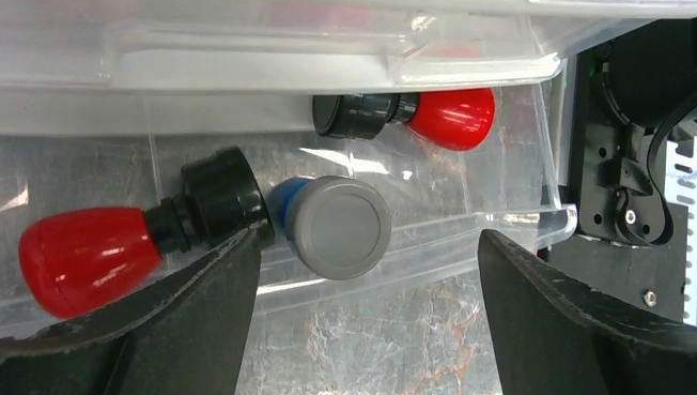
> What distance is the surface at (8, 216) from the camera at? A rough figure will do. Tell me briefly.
Approximately 18 centimetres.
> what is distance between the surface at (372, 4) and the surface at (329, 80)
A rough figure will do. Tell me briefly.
About 6 centimetres.
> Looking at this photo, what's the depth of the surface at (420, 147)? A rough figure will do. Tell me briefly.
About 24 centimetres.
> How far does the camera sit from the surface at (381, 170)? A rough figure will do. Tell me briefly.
23 centimetres.
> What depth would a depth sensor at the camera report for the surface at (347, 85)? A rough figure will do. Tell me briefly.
About 15 centimetres from the camera.
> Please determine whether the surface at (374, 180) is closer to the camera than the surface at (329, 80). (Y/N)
N
